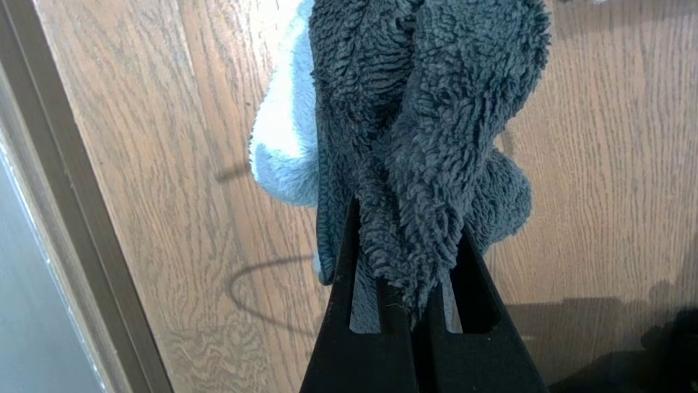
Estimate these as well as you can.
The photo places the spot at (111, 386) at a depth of 50 cm.
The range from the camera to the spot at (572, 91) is 42 cm.
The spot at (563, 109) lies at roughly 43 cm from the camera.
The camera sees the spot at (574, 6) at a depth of 39 cm.
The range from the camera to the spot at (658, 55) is 40 cm.
